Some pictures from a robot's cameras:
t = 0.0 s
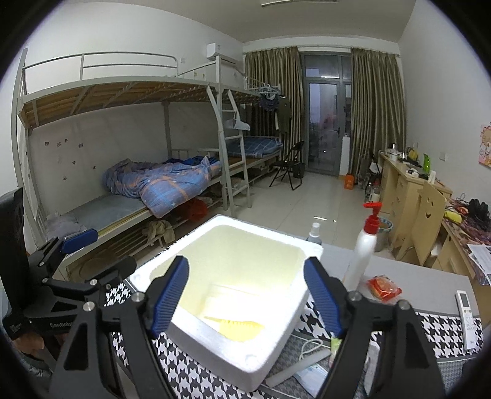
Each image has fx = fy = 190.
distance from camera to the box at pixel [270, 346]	11 cm
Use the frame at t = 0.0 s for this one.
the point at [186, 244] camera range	24 cm
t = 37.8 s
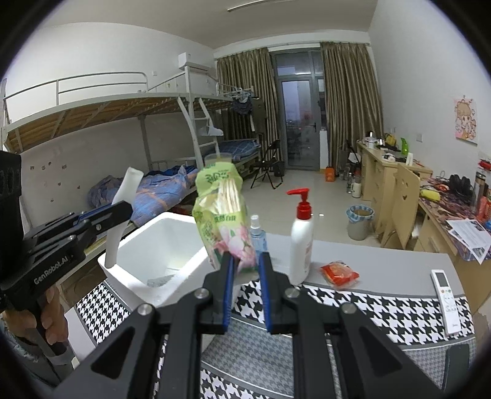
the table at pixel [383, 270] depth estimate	35 cm
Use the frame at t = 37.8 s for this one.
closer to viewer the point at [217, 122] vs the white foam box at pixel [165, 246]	The white foam box at pixel [165, 246]
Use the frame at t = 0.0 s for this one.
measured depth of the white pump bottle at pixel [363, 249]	26 cm
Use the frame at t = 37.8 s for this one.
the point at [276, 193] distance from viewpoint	277 cm
